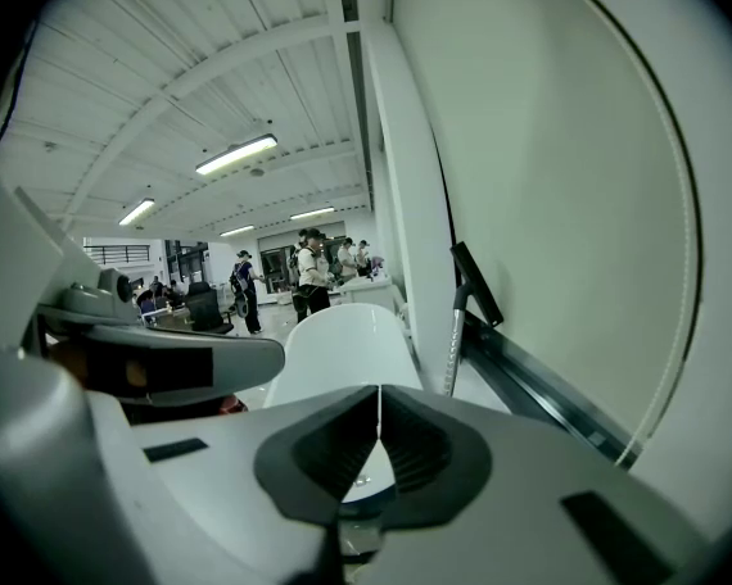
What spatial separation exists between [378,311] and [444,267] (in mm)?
706

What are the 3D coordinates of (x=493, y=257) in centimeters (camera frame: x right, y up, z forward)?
(36.7, 10.1, 48.5)

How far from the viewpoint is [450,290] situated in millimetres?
810

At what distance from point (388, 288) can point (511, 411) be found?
147.4 cm

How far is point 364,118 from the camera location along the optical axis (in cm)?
194.4

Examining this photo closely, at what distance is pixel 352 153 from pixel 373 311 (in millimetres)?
2598

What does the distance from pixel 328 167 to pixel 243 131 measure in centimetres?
175.4

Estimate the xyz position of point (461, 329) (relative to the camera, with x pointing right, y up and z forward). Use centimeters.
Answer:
(26.9, -10.6, 50.6)

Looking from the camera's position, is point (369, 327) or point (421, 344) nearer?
point (421, 344)

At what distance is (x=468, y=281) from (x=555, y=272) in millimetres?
249

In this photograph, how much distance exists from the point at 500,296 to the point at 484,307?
0.057m

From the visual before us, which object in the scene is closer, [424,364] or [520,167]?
[520,167]

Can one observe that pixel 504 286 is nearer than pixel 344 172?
Yes

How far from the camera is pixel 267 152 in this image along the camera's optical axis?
243.5 cm

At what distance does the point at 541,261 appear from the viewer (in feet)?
0.982

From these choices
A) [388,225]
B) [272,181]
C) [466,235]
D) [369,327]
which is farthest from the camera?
[272,181]

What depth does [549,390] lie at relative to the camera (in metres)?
0.469

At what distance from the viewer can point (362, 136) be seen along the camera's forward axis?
7.578ft

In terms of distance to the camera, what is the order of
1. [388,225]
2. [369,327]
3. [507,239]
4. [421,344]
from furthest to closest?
[388,225], [369,327], [421,344], [507,239]

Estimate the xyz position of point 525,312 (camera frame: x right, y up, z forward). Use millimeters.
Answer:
(376, -50, 372)

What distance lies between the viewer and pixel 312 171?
3.342 m

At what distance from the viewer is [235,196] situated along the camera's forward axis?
3.673m

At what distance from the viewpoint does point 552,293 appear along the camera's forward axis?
27.9 centimetres
